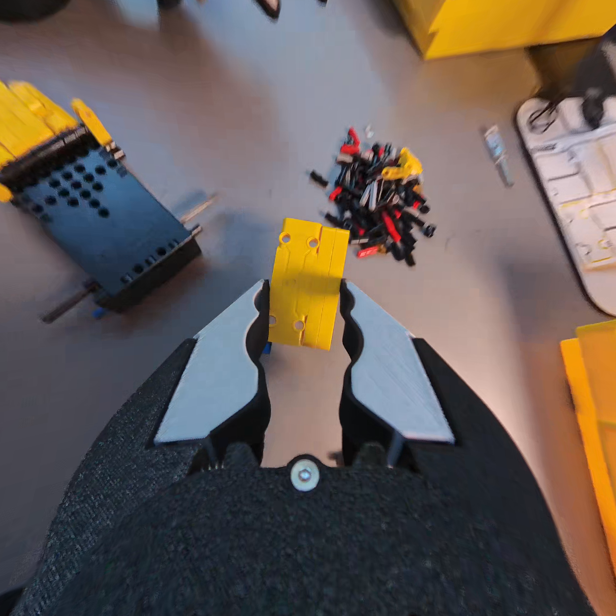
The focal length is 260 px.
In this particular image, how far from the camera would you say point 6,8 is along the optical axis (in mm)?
191

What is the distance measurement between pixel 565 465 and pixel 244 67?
0.406 meters

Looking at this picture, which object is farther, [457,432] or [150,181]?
[150,181]

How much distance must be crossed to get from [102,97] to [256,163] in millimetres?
124

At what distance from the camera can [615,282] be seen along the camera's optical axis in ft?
0.755

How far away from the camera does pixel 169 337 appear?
0.168m

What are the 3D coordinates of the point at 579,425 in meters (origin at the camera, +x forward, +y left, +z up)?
(0.194, -0.205, -0.088)

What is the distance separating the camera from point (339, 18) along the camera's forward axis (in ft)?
0.829

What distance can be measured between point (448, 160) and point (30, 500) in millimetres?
377

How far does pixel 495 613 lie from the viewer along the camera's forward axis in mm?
37

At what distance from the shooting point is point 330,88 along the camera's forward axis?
0.233 meters

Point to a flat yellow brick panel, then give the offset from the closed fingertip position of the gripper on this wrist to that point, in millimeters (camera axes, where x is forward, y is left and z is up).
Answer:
[308, 283], offset (-4, 0, 0)

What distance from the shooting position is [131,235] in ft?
0.503

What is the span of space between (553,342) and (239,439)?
262mm

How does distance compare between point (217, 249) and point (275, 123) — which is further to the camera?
point (275, 123)

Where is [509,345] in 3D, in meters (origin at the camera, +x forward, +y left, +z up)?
(0.205, -0.160, -0.030)

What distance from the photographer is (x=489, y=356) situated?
0.200m
